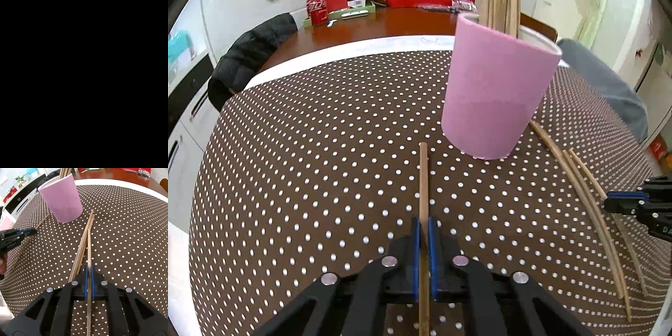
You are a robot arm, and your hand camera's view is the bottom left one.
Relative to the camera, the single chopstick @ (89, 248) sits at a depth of 13.6 cm.
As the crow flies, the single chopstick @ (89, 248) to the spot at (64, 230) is 8.1 cm.
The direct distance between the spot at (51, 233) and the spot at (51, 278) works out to 10.7 cm.
